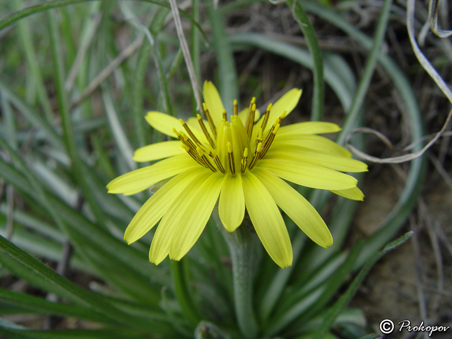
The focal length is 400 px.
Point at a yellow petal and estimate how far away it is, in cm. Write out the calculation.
Position in the image: (315, 158)
Opposite edges: (269, 150), (366, 167)
Size in the image = sqrt((366 - 269)^2 + (167 - 150)^2) = 98 px
True size ≈ 1.7 cm
Depth = focal length * true size / size in the image = 400 * 1.7 / 98 = 6.9 cm
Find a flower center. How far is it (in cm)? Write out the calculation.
Position in the image: (229, 140)
Opposite edges: (184, 148), (277, 131)
Size in the image = sqrt((277 - 184)^2 + (148 - 131)^2) = 95 px
True size ≈ 1.6 cm
Depth = focal length * true size / size in the image = 400 * 1.6 / 95 = 6.7 cm
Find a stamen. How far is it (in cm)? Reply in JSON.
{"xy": [272, 134], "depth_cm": 6.8}
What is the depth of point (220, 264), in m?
0.10
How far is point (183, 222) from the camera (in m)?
0.06
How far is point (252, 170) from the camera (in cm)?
6.9
